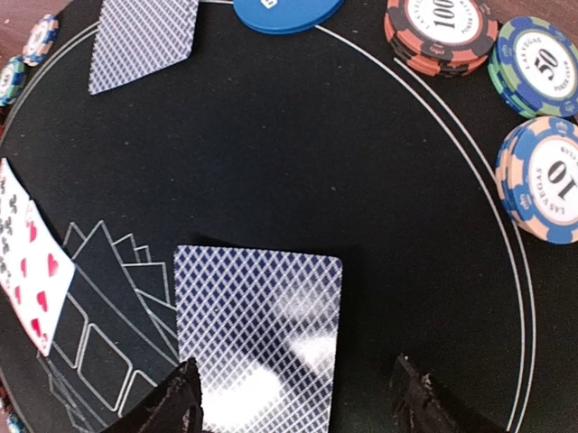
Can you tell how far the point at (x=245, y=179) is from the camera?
Roughly 10.7 cm.
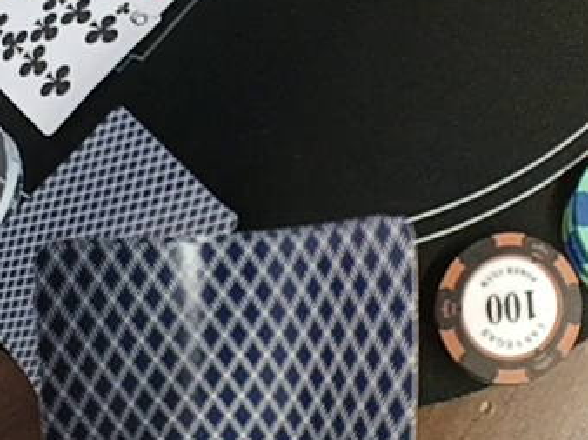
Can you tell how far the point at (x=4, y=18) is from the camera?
Roughly 21.9 cm.
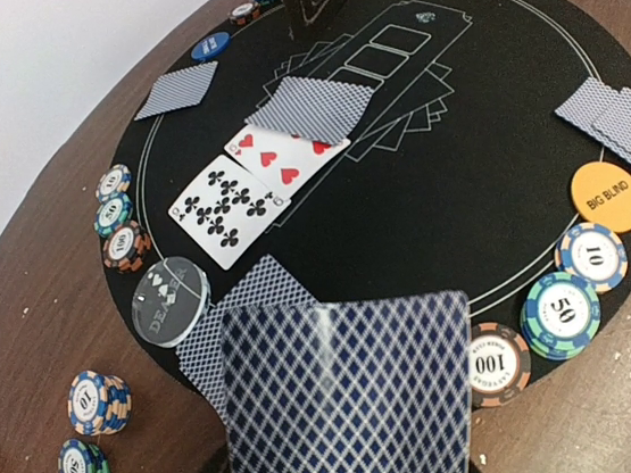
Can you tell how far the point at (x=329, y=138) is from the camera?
Roughly 26.1 cm.
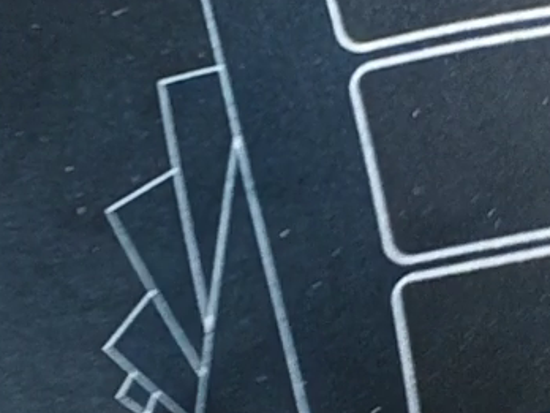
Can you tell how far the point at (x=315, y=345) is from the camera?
Roughly 9.3 cm.
